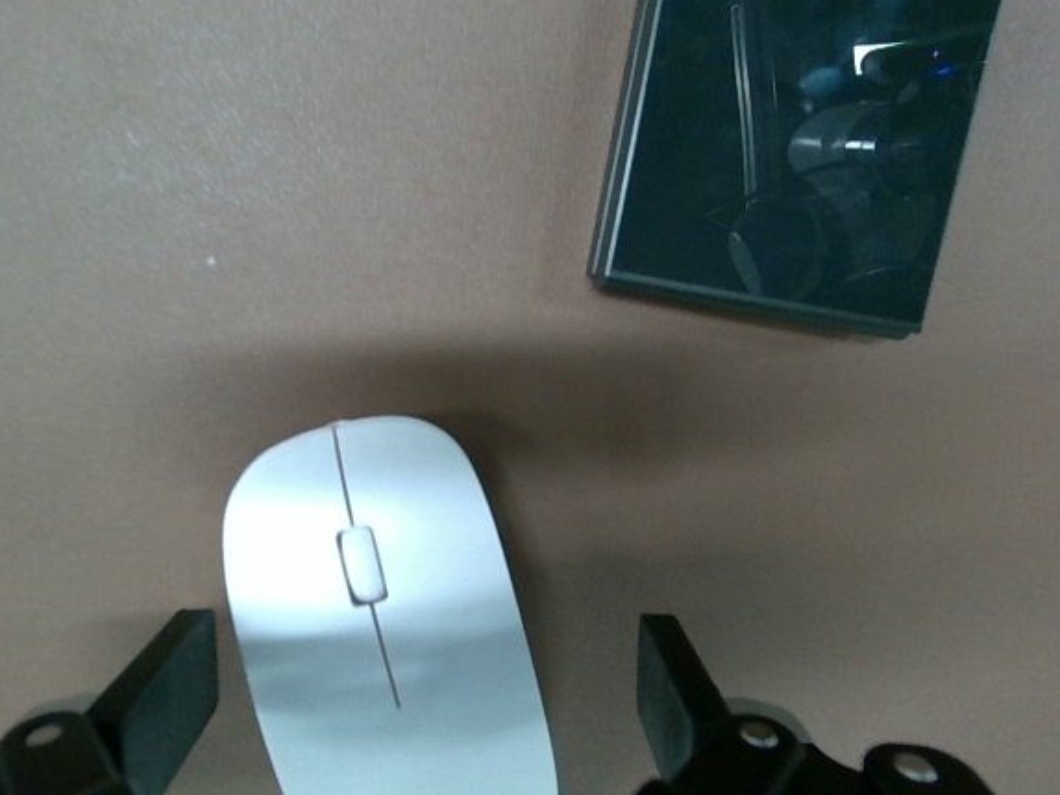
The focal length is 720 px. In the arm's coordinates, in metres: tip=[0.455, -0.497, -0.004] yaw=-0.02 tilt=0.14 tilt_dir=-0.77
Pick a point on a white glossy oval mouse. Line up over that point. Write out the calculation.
White glossy oval mouse: pixel (380, 607)
Going straight down, the gripper lands at: (428, 630)
Gap right in the image ≈ -0.010 m
Gap up in the image ≈ 0.015 m
Image right, in the arm's axes = (cos(yaw), sin(yaw)) = (cos(-0.02), sin(-0.02)) = (1.000, -0.020)
Image up, in the arm's axes = (-sin(yaw), cos(yaw)) = (0.020, 1.000)
Move = gap right · image right + gap up · image up = -0.010 · (1.000, -0.020) + 0.015 · (0.020, 1.000) = (-0.010, 0.015) m
Goal = tip + move = (0.455, -0.497) + (-0.010, 0.015) = (0.445, -0.482) m
Distance to move = √((-0.010)² + 0.015²) = 0.018 m
Already lined up (within 0.02 m)? 0.018 < 0.02, so yes
